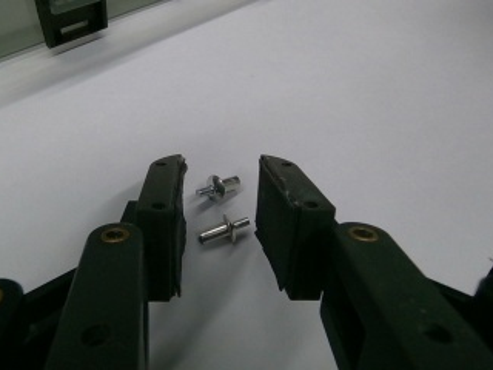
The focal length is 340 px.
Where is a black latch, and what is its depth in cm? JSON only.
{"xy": [71, 22], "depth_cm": 13.2}
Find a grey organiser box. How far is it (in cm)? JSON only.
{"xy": [13, 34], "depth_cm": 12.8}
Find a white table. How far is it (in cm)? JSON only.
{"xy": [375, 100], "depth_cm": 15.8}
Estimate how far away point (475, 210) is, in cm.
13.7
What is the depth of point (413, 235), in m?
0.127
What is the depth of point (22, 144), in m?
0.118
